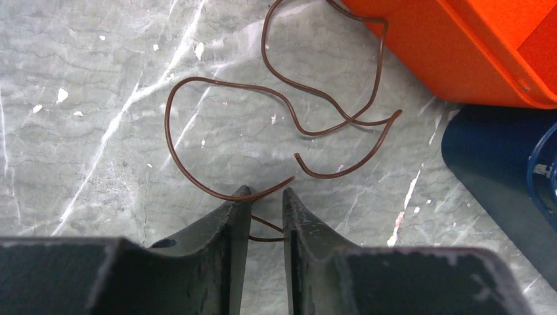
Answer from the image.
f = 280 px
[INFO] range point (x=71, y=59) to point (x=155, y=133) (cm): 4.9
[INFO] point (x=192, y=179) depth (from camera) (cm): 14.8
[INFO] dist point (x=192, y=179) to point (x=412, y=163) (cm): 12.6
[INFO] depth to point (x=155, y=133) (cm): 14.2
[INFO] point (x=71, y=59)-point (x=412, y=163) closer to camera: point (x=71, y=59)
